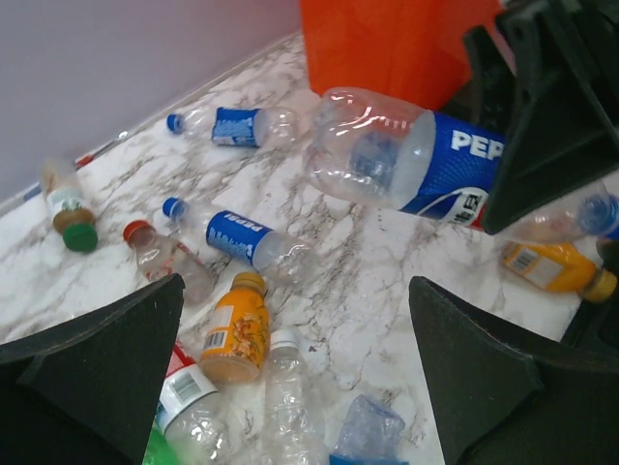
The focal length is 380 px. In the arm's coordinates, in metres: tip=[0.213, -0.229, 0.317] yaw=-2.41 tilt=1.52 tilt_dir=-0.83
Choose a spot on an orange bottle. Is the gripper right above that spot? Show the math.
Orange bottle: pixel (557, 268)
Going straight down, the gripper lands at: (321, 430)
Gap right in the image ≈ 0.278 m
Gap up in the image ≈ 0.159 m
Image right, in the arm's axes = (cos(yaw), sin(yaw)) = (cos(-2.41), sin(-2.41)) = (-0.744, -0.668)
Image up, in the arm's axes = (-sin(yaw), cos(yaw)) = (0.668, -0.744)
Move = gap right * image right + gap up * image up = 0.278 * (-0.744, -0.668) + 0.159 * (0.668, -0.744) = (-0.101, -0.304) m
New position = tip + move = (0.213, -0.229) + (-0.101, -0.304) = (0.112, -0.533) m
Length of the move = sqrt((-0.101)^2 + (-0.304)^2) = 0.320 m
Lined up (within 0.02 m)? 0.320 >= 0.02, so no
